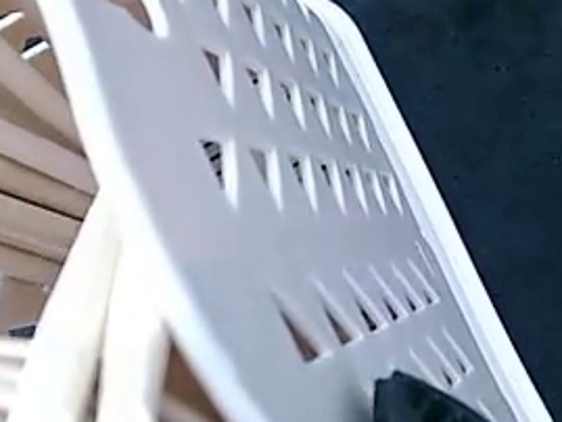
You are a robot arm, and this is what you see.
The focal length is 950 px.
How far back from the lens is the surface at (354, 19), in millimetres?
212
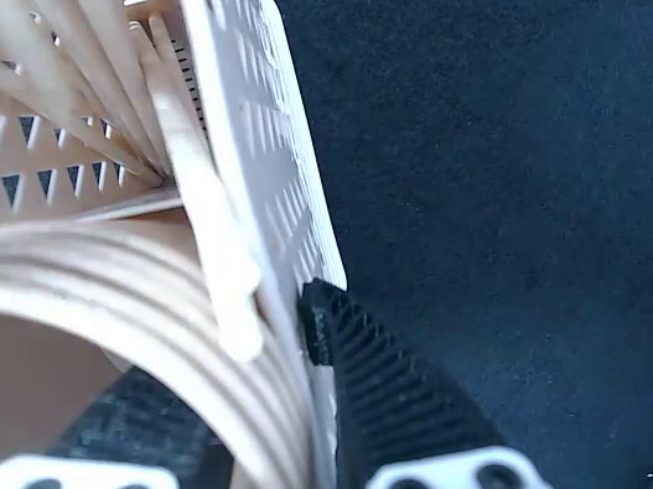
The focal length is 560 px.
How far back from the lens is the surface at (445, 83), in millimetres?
223
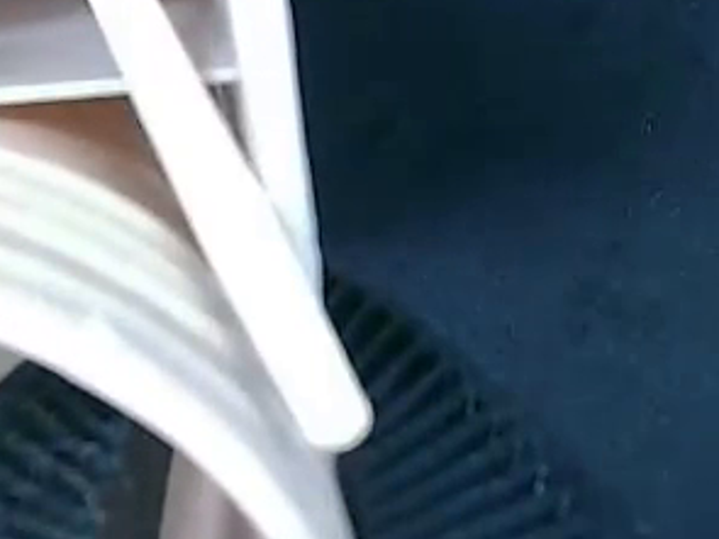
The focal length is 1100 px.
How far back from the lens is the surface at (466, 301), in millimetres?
249
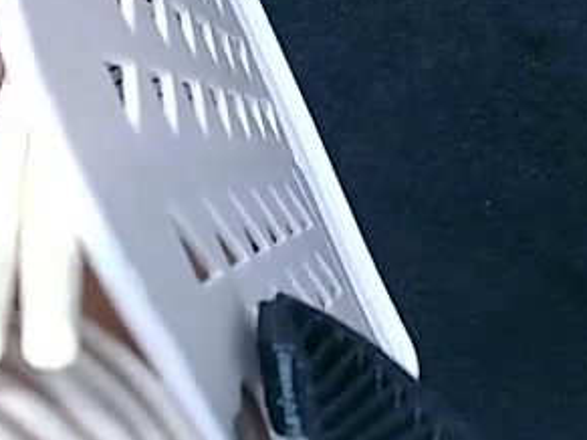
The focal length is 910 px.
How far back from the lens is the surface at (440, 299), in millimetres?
214
